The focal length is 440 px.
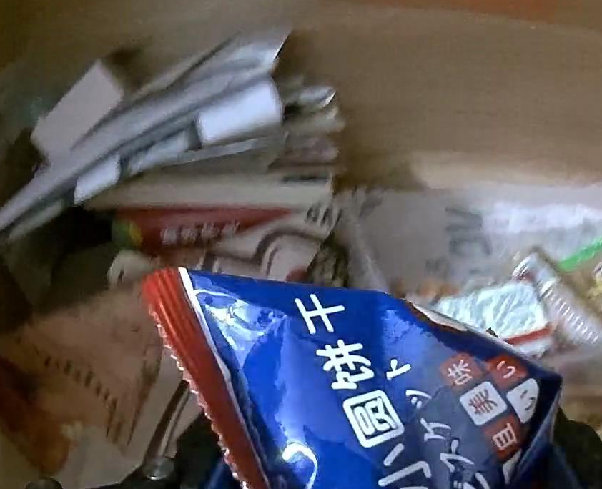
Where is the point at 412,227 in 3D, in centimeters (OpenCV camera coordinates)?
(9.4, -1.5, 36.6)

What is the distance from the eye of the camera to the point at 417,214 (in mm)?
373

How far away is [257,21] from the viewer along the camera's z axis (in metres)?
0.31

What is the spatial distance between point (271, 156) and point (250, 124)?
57mm

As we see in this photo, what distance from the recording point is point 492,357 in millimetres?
85

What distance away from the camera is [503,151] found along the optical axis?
37.6cm

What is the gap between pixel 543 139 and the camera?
36.7 centimetres

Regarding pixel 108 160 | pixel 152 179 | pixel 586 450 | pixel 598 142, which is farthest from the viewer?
pixel 598 142

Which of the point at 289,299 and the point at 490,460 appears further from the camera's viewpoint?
the point at 289,299

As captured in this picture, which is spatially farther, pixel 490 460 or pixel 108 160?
pixel 108 160

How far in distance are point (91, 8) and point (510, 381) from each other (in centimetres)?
37.8

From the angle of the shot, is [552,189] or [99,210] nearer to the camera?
[99,210]

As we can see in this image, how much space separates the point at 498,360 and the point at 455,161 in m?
0.33

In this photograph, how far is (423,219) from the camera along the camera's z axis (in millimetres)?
375

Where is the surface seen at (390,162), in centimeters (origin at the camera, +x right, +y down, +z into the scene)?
(7.8, -7.4, 38.4)

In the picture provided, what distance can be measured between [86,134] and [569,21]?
0.39 meters

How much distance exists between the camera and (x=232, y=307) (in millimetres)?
93

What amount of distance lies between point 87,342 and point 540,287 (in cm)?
29.8

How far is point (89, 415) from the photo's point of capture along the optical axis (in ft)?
0.81

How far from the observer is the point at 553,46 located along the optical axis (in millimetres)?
313

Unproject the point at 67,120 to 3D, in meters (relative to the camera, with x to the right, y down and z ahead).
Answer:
(-0.159, -0.082, 0.257)

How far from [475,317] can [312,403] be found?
0.591ft

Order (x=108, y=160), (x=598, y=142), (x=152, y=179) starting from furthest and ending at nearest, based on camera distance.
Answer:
(x=598, y=142) > (x=152, y=179) > (x=108, y=160)
